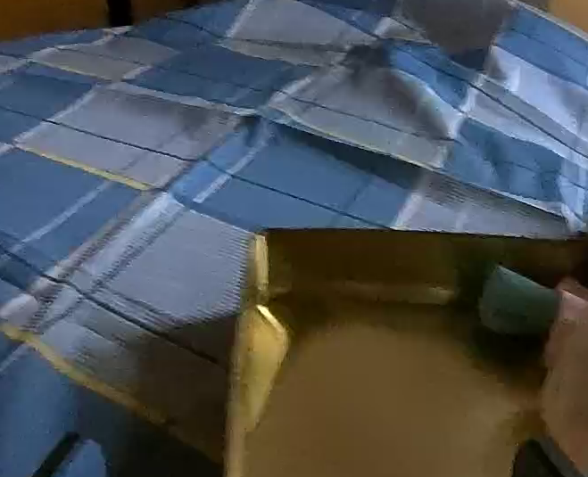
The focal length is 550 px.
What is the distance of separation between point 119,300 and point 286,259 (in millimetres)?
102

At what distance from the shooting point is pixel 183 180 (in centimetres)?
40.7

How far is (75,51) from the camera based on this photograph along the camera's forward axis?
645mm

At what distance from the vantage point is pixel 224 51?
0.653m

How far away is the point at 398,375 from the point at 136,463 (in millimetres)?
139

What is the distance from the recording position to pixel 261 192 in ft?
1.316

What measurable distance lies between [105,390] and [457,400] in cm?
17.9

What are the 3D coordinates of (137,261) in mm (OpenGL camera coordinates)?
(-98, -14, -335)

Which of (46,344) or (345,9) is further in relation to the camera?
(345,9)

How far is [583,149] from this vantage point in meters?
0.521

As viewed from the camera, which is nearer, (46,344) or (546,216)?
(46,344)

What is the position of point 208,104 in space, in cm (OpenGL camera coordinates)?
(-8.1, 12.8, -51.0)

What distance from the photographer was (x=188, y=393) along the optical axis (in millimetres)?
261

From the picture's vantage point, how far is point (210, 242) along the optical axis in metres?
0.354

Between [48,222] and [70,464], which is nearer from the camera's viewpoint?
[70,464]

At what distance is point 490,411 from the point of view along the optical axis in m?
0.260

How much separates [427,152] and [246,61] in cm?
26.6

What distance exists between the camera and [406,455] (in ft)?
0.784

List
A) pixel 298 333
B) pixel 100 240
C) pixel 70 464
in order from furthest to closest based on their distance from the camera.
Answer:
pixel 100 240
pixel 298 333
pixel 70 464

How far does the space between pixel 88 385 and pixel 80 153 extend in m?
0.243

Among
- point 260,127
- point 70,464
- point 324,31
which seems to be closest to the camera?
point 70,464

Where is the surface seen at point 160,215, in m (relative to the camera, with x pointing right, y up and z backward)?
(-0.093, 0.017, -0.373)

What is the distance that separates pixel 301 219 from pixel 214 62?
31.9 centimetres
